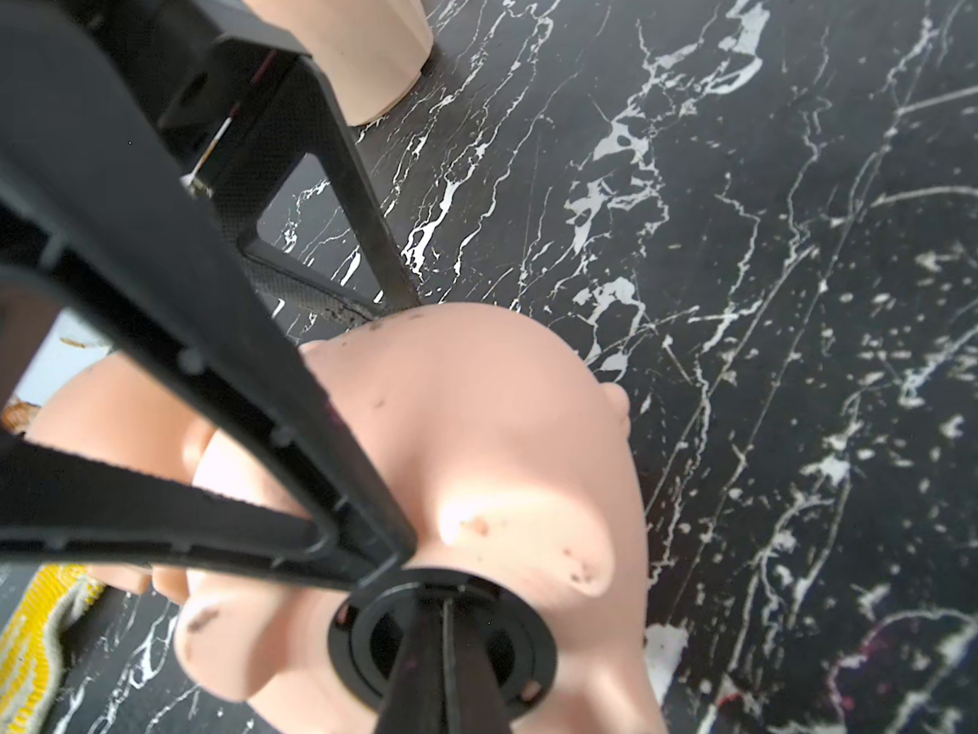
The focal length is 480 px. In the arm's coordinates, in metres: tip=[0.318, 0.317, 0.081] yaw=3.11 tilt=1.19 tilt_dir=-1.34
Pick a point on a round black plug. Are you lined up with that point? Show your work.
Round black plug: at (357, 638)
Where the gripper would land if lowered vertically: (450, 615)
Gap right in the image ≈ -0.014 m
Gap up in the image ≈ -0.004 m
Image right, in the arm's axes = (cos(yaw), sin(yaw)) = (cos(3.11), sin(3.11)) = (-1.000, 0.032)
Image up, in the arm's axes = (-sin(yaw), cos(yaw)) = (-0.032, -1.000)
Move = gap right × image right + gap up × image up = -0.014 × (-1.000, 0.032) + (-0.004) × (-0.032, -1.000) = (0.014, 0.004) m
Target = tip + move = (0.318, 0.317) + (0.014, 0.004) = (0.332, 0.321) m
Distance to move = √(0.014² + 0.004²) = 0.015 m
Lined up (within 0.02 m)? 0.015 < 0.02, so yes
